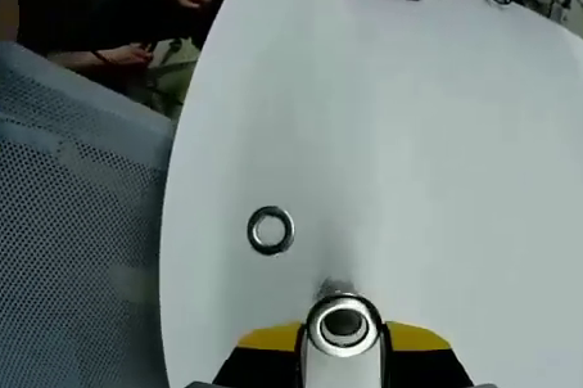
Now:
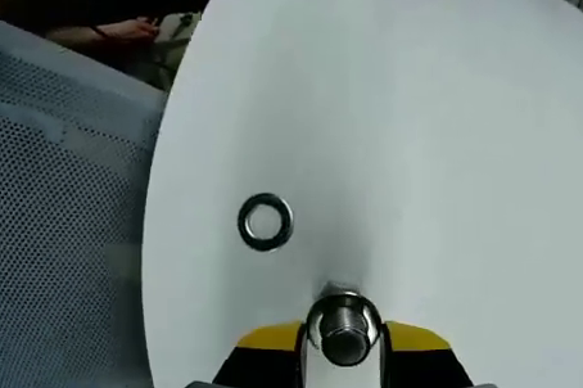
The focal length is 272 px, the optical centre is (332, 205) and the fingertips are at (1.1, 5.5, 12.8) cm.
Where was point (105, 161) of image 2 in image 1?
[120, 181]
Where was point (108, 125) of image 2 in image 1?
[120, 147]
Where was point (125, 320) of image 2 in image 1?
[140, 330]
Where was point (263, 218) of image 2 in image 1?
[269, 227]
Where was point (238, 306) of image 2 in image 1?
[247, 305]
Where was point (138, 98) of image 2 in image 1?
[147, 122]
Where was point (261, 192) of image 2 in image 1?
[266, 205]
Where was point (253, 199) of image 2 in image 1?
[260, 211]
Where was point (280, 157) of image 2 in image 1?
[281, 174]
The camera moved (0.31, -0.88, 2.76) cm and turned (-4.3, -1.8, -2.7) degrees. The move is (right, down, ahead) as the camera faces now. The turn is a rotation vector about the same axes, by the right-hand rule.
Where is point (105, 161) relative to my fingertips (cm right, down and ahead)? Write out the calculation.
In image 1: (120, 181)
Lens distortion: too large to triangulate
Estimated depth ≈ 15.2 cm
Right of the camera ≈ -17.3 cm
Down from the camera ≈ -3.4 cm
Offset = (right, down, depth) − fingertips = (-17.3, -3.4, 15.2) − (1.1, 5.5, 12.8) = (-18.4, -8.9, 2.4) cm
Between the fingers? no
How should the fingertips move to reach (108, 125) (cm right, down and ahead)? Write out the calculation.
In image 1: (120, 147)
Lens distortion: too large to triangulate
Estimated depth ≈ 14.6 cm
Right of the camera ≈ -16.9 cm
Down from the camera ≈ -6.1 cm
Offset = (right, down, depth) − fingertips = (-16.9, -6.1, 14.6) − (1.1, 5.5, 12.8) = (-18.0, -11.6, 1.8) cm
Between the fingers? no
